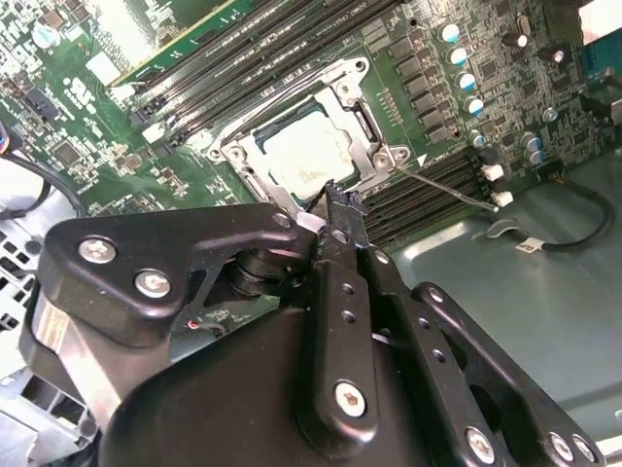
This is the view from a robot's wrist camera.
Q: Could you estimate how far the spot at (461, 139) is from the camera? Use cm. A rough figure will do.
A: 22 cm
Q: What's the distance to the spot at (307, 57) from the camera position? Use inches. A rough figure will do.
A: 8 in
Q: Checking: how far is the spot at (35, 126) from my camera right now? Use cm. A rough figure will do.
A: 21 cm
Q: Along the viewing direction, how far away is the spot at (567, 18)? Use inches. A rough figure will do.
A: 7 in
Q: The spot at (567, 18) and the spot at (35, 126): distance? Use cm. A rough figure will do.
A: 28 cm
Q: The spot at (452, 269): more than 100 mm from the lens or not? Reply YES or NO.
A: YES
